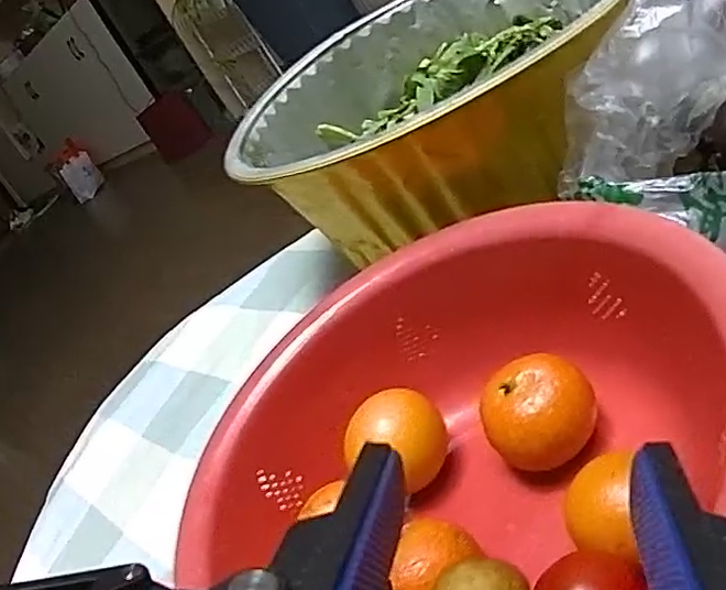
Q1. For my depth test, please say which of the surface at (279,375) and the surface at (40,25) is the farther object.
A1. The surface at (40,25)

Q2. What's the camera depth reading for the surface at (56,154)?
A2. 438.0 centimeters

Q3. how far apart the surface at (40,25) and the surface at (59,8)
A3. 32.6 centimeters

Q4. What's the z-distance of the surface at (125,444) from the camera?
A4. 41.1 centimeters

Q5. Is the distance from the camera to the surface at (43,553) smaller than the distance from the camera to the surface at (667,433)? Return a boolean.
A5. False

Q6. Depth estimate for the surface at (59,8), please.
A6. 340.3 centimeters

